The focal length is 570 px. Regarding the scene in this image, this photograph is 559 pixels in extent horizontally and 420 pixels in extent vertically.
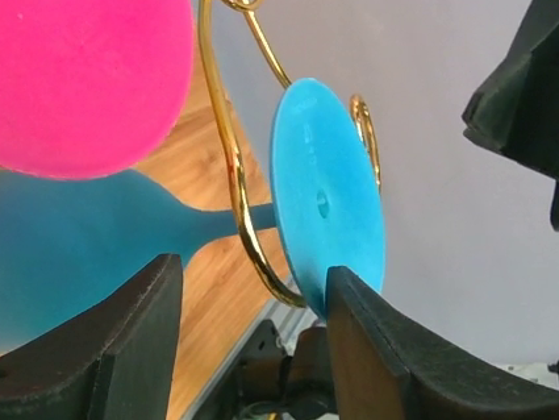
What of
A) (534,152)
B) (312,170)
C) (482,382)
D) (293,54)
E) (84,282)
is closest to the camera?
(482,382)

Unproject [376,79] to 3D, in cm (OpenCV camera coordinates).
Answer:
(13.2, -17.9, 78.2)

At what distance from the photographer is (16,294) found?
0.598ft

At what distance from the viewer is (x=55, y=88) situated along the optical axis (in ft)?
0.279

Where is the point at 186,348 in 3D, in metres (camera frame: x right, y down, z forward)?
(-0.100, 0.146, 0.600)

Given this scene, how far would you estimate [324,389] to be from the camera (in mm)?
572

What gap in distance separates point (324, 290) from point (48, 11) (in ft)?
0.304

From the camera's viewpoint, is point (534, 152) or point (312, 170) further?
point (534, 152)

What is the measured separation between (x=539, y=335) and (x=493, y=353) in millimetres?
75

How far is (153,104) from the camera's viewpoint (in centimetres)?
10.2

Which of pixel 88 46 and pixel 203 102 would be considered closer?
pixel 88 46

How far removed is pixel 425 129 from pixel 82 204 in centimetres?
66.2

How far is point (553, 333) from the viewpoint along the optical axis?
0.837 m

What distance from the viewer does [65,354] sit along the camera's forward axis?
0.083 meters

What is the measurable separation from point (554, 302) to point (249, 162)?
47.4cm

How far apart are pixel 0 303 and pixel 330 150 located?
118mm

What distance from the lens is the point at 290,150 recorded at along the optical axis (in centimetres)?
14.5

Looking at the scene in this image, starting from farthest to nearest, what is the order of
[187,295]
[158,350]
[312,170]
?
[187,295]
[312,170]
[158,350]

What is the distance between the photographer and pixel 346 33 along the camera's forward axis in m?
0.773

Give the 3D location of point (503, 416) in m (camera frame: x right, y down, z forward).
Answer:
(0.017, 0.016, 0.045)

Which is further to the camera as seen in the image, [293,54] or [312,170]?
[293,54]

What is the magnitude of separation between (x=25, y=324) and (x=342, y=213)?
0.353 feet

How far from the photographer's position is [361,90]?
2.611ft
